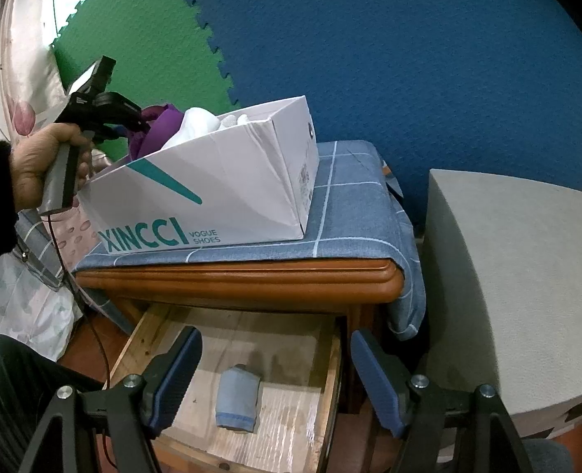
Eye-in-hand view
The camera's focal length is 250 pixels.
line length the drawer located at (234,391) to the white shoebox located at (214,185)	27 cm
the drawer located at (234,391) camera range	30 cm
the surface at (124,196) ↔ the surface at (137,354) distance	31 cm
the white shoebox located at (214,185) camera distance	21 cm
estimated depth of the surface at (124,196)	23 cm
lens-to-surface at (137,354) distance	36 cm
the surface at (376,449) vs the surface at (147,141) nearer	the surface at (147,141)
